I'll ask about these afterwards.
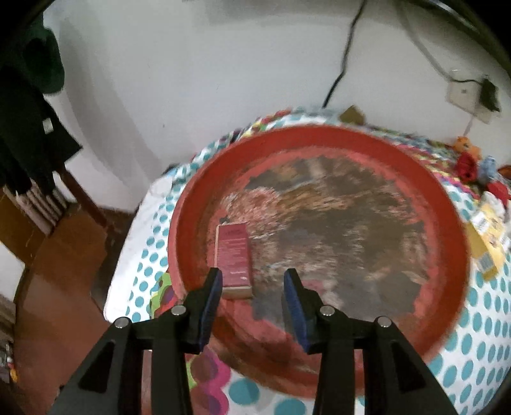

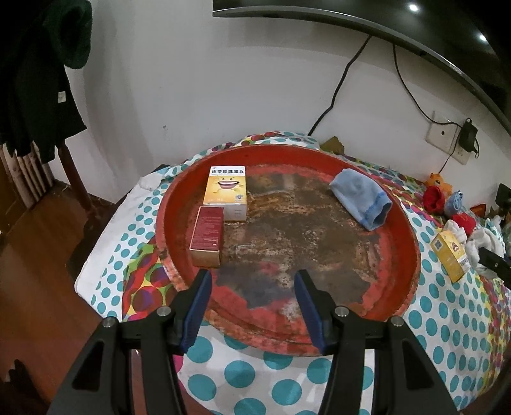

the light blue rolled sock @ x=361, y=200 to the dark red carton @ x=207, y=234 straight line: 21.2 cm
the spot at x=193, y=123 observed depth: 50.7 cm
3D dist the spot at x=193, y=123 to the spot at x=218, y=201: 41.0 cm
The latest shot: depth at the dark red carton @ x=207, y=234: 18.6 cm
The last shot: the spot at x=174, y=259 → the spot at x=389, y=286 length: 23.2 cm
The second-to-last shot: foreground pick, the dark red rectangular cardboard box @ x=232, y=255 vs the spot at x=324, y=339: the spot at x=324, y=339
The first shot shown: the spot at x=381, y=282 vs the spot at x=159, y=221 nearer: the spot at x=381, y=282
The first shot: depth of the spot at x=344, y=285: 15.3 cm
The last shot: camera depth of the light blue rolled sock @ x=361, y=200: 24.8 cm
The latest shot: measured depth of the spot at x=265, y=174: 32.6 cm
